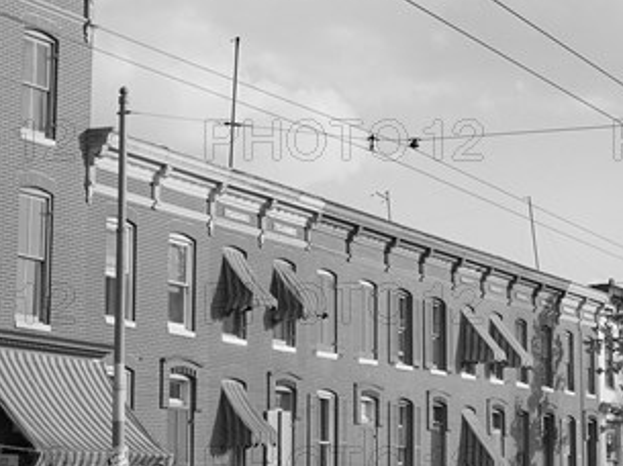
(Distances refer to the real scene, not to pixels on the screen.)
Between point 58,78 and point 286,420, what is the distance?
38.1 ft

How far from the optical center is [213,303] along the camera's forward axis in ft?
113

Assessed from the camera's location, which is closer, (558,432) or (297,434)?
(297,434)

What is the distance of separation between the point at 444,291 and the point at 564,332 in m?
9.02

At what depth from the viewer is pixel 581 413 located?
52670 millimetres

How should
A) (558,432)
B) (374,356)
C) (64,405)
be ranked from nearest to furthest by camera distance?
(64,405) → (374,356) → (558,432)

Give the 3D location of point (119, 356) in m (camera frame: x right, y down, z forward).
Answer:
(-2.94, 1.90, 23.77)

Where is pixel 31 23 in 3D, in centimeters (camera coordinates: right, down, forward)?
(-513, -384, 2855)

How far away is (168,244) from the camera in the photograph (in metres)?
33.2

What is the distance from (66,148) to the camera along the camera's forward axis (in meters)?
29.3

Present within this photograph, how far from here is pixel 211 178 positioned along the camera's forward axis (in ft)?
112

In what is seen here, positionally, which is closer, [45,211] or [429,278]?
[45,211]

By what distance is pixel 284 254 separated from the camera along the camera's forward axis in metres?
37.1

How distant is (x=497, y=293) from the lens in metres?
47.7

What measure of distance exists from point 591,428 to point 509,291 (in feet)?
27.0

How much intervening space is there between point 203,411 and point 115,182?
19.2 feet

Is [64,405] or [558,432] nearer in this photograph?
[64,405]

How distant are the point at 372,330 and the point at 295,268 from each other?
434 cm

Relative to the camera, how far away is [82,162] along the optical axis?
97.4 feet

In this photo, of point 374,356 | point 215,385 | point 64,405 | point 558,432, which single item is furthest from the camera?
point 558,432

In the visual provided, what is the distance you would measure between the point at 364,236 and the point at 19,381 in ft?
51.0

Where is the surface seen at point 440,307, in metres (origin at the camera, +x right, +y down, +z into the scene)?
(3.74, 2.17, 44.46)

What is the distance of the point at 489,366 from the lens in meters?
46.7
